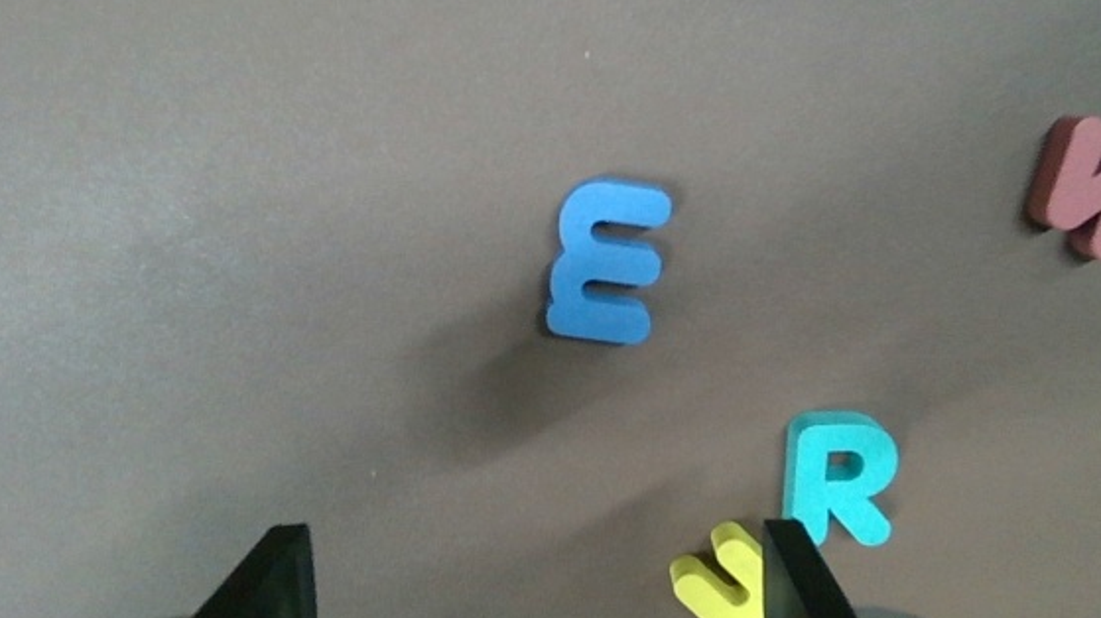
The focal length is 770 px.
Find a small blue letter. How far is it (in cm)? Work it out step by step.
Position in the image: (613, 319)
Opposite edges: (596, 339), (620, 181)
Apparent size = sqrt((620 - 596)^2 + (339 - 181)^2) = 160 px
Real size: about 3.7 cm
Distance = focal length * real size / apparent size = 770 * 3.7 / 160 = 17.8 cm
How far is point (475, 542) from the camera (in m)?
0.197
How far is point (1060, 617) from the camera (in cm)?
20.8
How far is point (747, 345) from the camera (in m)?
0.186
